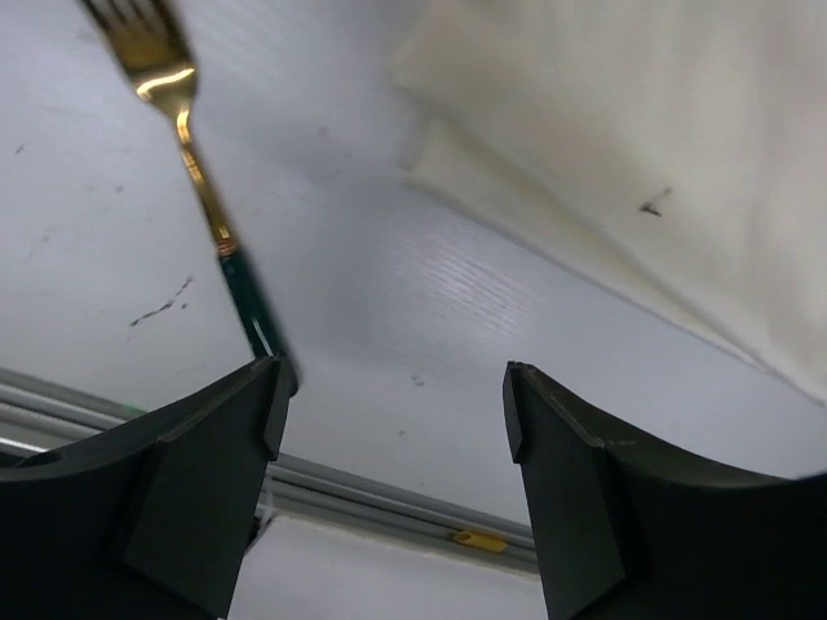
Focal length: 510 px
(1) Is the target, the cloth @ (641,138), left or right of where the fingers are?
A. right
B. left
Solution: A
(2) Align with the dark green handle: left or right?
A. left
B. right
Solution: A
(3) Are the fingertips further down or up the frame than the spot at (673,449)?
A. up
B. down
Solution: A
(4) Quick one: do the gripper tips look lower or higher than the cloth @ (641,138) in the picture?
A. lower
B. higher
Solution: A
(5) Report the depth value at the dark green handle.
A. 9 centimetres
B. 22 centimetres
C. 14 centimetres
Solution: B
